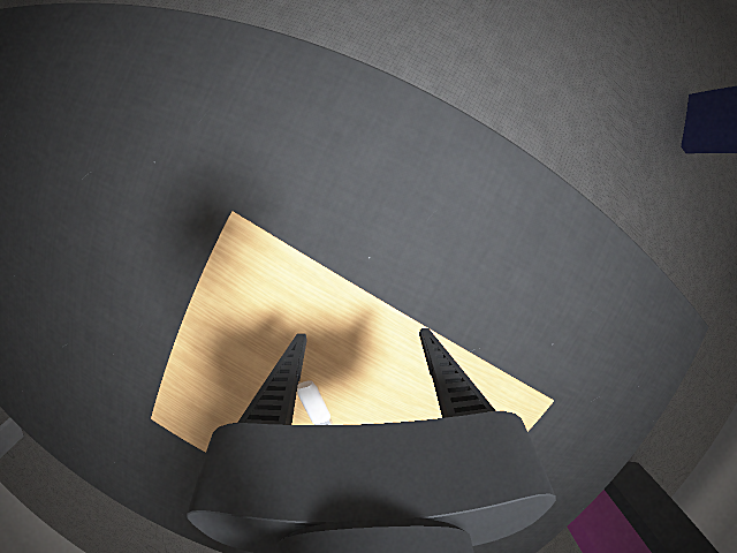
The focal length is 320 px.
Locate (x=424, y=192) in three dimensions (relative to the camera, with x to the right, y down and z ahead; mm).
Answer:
(41, -61, 226)

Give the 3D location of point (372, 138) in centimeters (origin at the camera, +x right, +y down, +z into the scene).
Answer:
(0.3, -9.8, 21.5)

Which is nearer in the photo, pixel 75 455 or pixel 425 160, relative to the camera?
pixel 425 160

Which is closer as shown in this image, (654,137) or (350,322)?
(350,322)

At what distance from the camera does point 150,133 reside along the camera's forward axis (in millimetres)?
201

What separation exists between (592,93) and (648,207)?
0.59m

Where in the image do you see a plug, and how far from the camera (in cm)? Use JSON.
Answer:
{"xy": [313, 403], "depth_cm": 24.7}

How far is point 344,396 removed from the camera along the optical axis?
10.24 inches

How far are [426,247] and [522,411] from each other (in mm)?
197

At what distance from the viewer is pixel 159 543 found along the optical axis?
1.47 m

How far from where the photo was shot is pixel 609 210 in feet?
3.49

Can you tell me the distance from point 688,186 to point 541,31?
1.14 meters

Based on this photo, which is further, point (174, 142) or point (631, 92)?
point (631, 92)

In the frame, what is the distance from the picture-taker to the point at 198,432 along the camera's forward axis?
0.869 ft

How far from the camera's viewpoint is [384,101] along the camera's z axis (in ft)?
0.69

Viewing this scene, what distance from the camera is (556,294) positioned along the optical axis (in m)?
0.25

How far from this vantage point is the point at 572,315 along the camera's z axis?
257mm

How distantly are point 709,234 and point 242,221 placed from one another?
2.33 m
